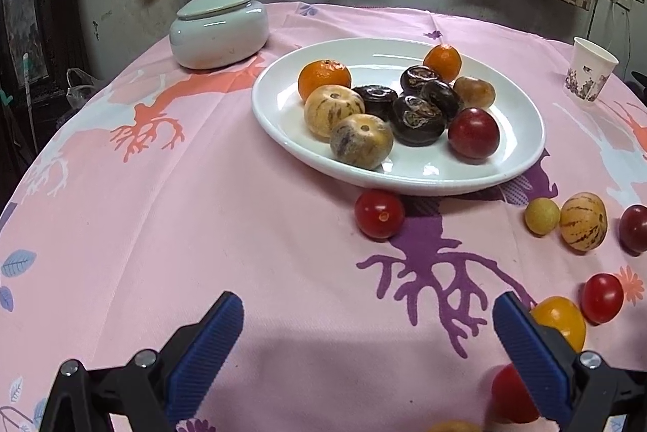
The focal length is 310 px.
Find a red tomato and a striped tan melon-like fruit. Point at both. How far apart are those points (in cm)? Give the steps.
Red tomato: pixel (379, 211), depth ≈ 17.4 cm
Striped tan melon-like fruit: pixel (582, 222), depth ≈ 17.3 cm
Offset across the image ≈ 13.8 cm
Depth offset = 17.4 - 17.3 = 0.1 cm
Total distance = √(offset across the image² + depth offset²) = √(13.8² + 0.1²) = 13.8 cm
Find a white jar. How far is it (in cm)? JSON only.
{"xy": [221, 27], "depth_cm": 29.5}
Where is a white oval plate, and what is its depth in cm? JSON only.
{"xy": [433, 170], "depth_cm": 22.1}
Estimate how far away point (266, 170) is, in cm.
21.6
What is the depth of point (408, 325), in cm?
15.3
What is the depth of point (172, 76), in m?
0.318
